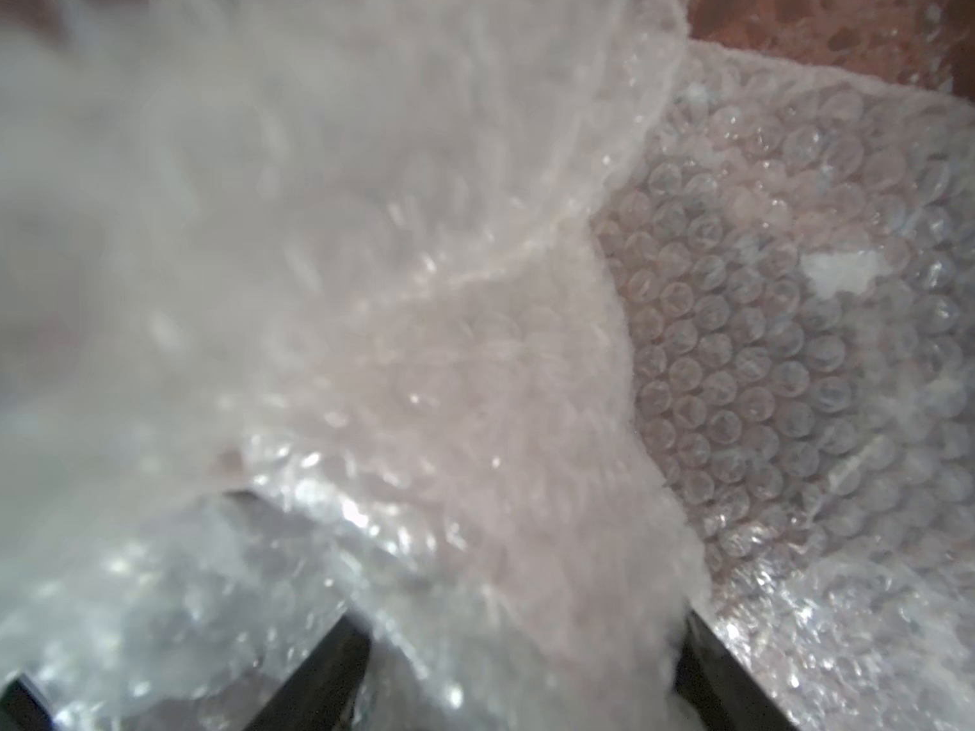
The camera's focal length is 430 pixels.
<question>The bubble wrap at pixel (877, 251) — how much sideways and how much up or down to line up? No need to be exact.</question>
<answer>10 cm right, then 6 cm up</answer>
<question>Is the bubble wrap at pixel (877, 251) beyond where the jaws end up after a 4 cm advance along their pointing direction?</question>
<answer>yes</answer>
